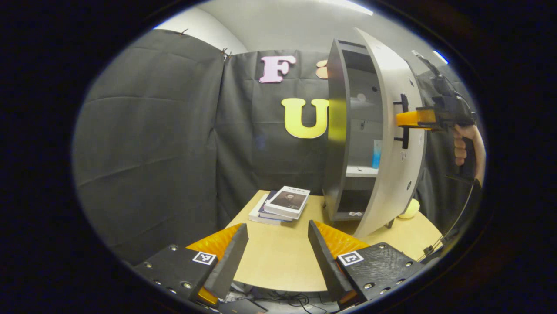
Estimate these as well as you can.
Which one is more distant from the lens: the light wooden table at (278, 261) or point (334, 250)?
I'd go with the light wooden table at (278, 261).
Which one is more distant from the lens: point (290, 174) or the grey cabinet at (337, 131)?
I'd go with point (290, 174).
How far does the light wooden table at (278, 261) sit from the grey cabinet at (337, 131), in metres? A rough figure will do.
Just about 0.64m.
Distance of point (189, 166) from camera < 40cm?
No
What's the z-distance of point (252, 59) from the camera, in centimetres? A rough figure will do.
Roughly 89cm from the viewpoint.
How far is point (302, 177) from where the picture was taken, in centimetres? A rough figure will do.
Around 102cm.
